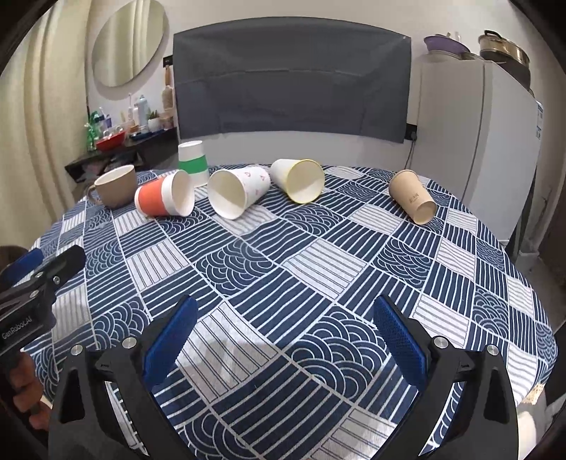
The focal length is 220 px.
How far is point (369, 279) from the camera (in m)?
0.225
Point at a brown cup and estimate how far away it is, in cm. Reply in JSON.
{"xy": [407, 190], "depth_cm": 31.9}
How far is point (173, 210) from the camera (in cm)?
29.7
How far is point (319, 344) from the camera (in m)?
0.166
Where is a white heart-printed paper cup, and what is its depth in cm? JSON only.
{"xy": [232, 189], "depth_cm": 30.7}
